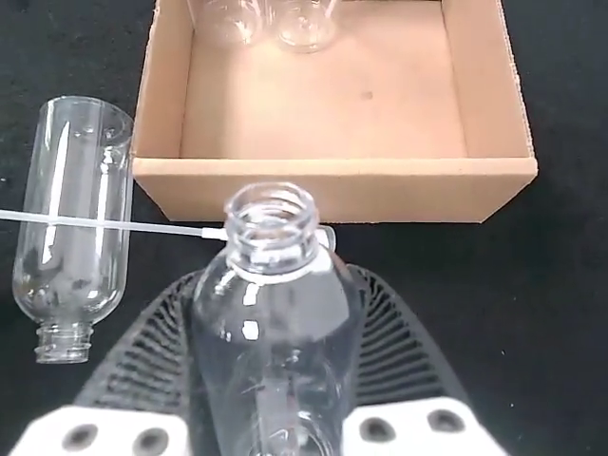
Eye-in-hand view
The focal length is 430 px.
(1) Give the 3D distance separating the surface at x=252, y=172 and the surface at x=29, y=328.
1: 0.180 m 2: 0.062 m 3: 0.088 m 4: 0.126 m
Solution: 4: 0.126 m
(2) Give the 3D distance separating the surface at x=66, y=106 and the surface at x=429, y=174.
1: 0.255 m 2: 0.654 m 3: 0.408 m 4: 0.159 m
Solution: 4: 0.159 m
(3) Give the 3D distance separating the surface at x=439, y=224 and the surface at x=494, y=383.
1: 0.075 m 2: 0.134 m 3: 0.237 m
Solution: 1: 0.075 m
(4) Distance of the surface at x=439, y=224 from the lens?
1: 0.214 m 2: 0.433 m 3: 1.776 m 4: 0.877 m
Solution: 1: 0.214 m
(5) Tell me how far into the scene the surface at x=29, y=328 sits, measured from the camera.
1: 0.389 m 2: 0.195 m
Solution: 2: 0.195 m
(6) Camera distance of the surface at x=66, y=106?
1: 0.379 m 2: 0.194 m
Solution: 2: 0.194 m
